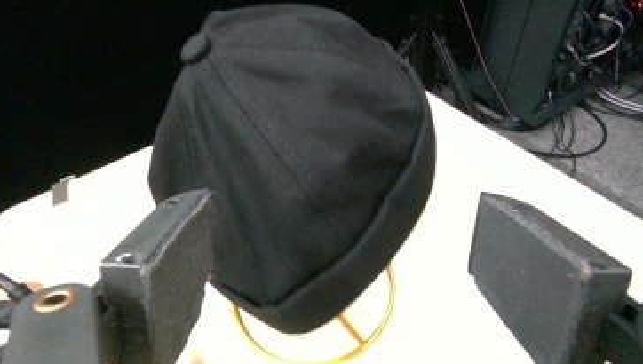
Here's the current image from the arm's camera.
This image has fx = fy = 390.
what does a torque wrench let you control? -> How tightly a fastener is turned
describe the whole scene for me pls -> A black brimless cap with a button on top sits on a gold wire stand on a white table, between two dark gripper jaws. The background is dark on the left, and on the right there is equipment with a tangle of cables above a grey carpeted floor.
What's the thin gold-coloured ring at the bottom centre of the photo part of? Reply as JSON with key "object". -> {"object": "wire stand"}
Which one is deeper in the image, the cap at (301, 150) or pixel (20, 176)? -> pixel (20, 176)
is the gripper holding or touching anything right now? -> The jaws are open and don't appear to be gripping anything.
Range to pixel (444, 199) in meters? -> 0.433m
